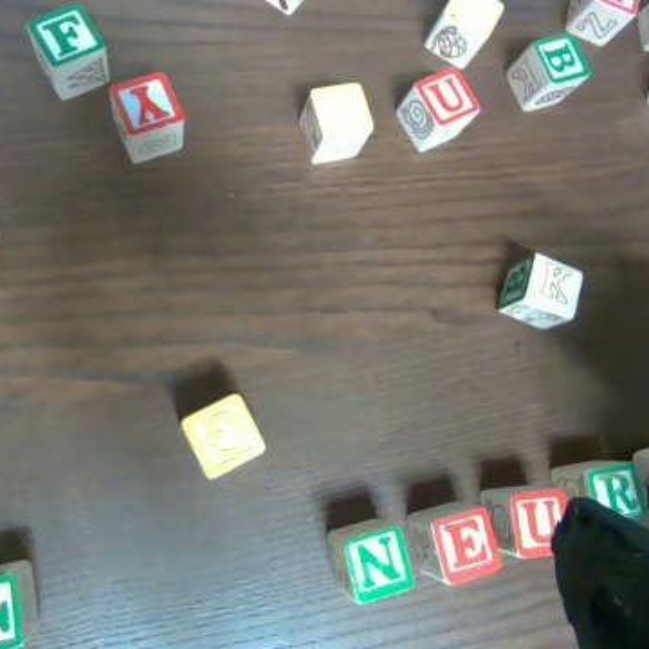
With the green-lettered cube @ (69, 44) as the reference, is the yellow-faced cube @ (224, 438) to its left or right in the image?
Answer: Right.
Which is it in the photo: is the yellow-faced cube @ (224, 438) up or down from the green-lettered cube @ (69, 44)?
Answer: Down.
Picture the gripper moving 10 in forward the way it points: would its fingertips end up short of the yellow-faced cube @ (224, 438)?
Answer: No.
